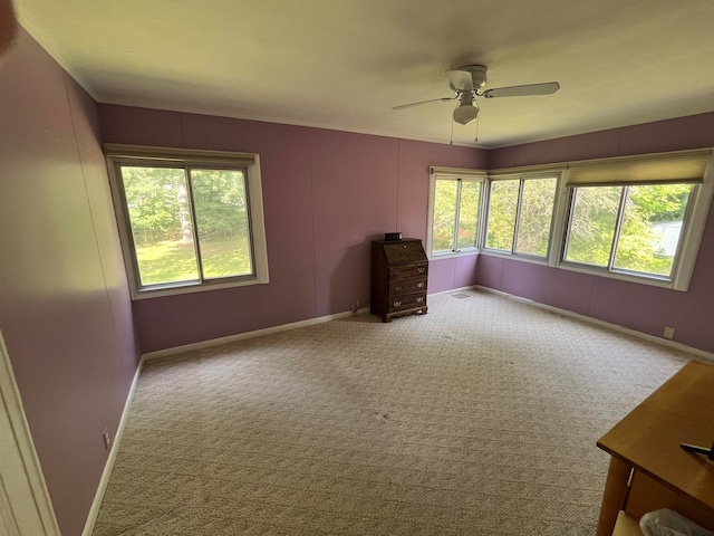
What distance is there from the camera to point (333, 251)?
3.86m

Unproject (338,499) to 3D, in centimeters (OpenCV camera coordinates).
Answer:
(-10, 126, 160)

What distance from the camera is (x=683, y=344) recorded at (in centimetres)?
314

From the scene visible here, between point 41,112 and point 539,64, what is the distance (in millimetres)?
2886

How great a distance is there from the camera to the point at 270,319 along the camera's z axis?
361cm

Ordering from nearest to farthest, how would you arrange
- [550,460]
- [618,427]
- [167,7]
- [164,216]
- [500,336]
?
[618,427] < [167,7] < [550,460] < [164,216] < [500,336]

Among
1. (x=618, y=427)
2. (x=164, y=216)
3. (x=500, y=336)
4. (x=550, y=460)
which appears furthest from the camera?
(x=500, y=336)

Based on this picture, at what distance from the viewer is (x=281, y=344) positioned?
3.35 metres

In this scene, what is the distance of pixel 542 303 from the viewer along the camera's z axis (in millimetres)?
4426

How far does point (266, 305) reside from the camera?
3.55 metres

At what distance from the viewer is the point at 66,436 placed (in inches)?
52.2

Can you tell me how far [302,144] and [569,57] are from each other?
2.51m

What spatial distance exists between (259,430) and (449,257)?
154 inches

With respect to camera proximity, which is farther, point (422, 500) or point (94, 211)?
point (94, 211)

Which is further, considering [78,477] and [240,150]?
[240,150]

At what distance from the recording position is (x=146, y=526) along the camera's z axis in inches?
57.6

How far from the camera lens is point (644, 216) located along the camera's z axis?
3359mm

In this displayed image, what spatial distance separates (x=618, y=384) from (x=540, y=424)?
1.07 m

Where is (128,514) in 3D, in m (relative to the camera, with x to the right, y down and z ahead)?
(-1.18, 1.27, 1.52)

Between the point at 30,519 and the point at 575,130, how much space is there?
542 centimetres

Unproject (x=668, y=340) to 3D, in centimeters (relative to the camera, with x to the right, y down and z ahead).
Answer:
(344, 79, 324)

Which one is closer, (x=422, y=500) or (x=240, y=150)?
(x=422, y=500)

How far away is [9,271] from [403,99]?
278 cm
